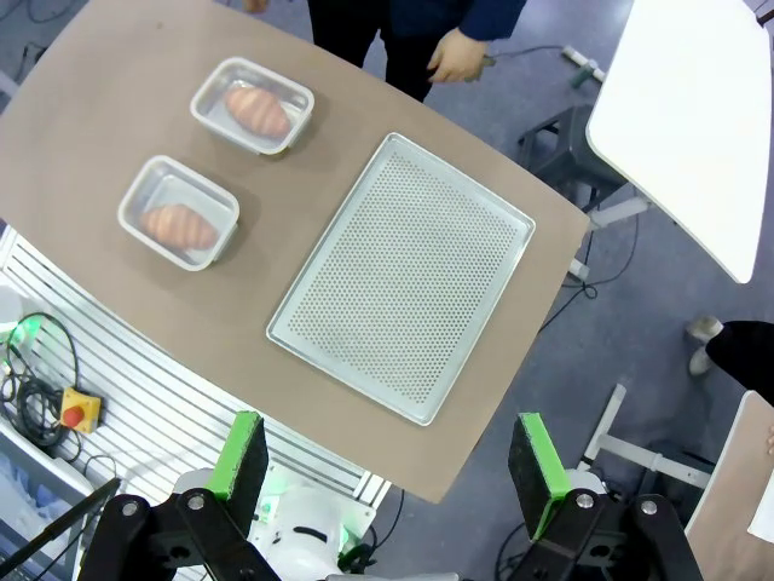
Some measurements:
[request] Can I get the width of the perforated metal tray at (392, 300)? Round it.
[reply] Roughly 31cm.
